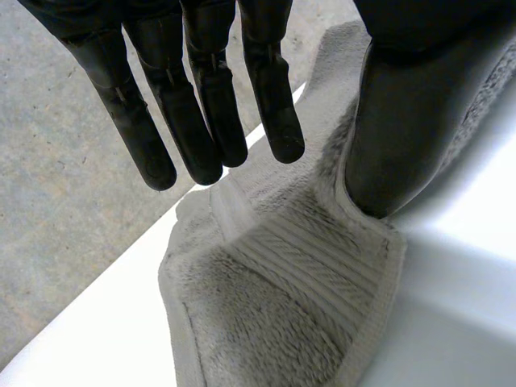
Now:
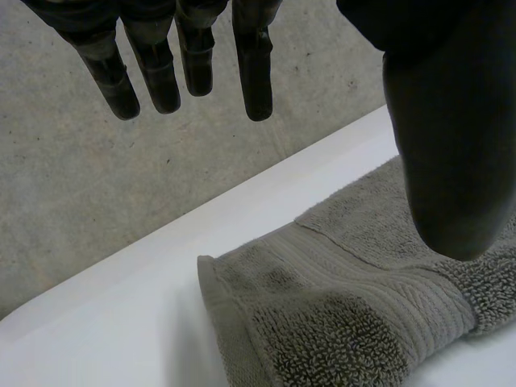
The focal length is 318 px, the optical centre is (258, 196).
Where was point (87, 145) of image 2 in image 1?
[36, 172]
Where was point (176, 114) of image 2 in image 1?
hidden
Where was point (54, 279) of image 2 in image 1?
[42, 320]
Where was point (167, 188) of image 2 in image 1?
[134, 195]
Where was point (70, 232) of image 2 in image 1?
[45, 267]
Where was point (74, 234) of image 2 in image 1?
[50, 268]
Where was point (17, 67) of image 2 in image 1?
out of view
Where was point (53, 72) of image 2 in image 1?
out of view
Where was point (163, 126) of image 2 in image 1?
[112, 132]
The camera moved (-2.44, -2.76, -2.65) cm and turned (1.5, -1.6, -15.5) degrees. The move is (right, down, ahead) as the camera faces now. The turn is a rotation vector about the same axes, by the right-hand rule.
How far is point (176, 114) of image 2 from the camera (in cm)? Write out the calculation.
Match in image 1: hidden, so can't triangulate
Depth ≈ 56.0 cm
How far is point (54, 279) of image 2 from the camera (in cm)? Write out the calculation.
Match in image 1: (42, 320)
Lens distortion: small
With the camera's turn undone = (42, 320) rotated by (-1.5, 1.6, 15.5) degrees = (27, 266)
Parallax in x = 27 − 54 = -27 px
Pixels from centre = 27 − 258 = -231 px
Depth = (focal length × move right − pixels from centre × move ahead) ÷ parallax = (318 × (-2.44) − (-231) × (-2.65)) ÷ (-27) = (-775.92 − 612.15) ÷ (-27) = -1388.07 ÷ (-27) = 51.4 cm
